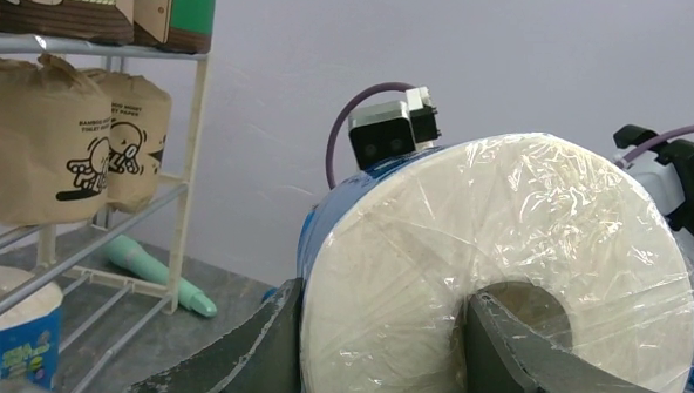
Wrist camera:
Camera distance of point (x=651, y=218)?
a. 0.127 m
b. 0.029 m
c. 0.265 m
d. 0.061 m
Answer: a
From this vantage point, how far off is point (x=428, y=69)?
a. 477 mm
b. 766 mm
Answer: b
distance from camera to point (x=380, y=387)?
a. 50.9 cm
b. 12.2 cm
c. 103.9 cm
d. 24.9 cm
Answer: b
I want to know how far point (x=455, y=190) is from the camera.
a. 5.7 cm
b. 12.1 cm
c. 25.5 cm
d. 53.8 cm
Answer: b
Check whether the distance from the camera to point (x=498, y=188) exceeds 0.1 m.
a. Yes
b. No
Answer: a
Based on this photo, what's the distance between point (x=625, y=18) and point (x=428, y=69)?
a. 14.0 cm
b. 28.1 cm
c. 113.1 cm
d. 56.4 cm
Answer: b
